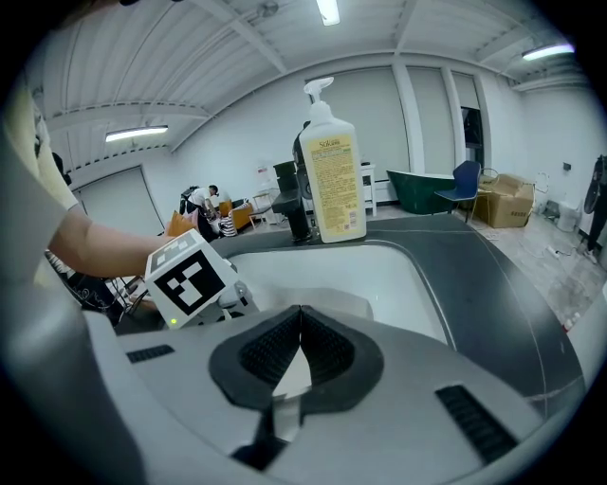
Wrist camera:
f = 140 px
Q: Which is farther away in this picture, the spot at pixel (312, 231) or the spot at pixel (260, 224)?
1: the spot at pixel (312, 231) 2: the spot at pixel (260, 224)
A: 2
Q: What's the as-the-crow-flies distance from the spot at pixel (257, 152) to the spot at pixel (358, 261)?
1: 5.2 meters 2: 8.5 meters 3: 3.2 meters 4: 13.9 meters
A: 3
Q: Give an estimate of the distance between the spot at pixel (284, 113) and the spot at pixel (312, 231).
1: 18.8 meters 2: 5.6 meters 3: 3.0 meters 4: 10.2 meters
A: 3
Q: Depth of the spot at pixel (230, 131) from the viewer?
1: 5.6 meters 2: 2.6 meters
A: 2
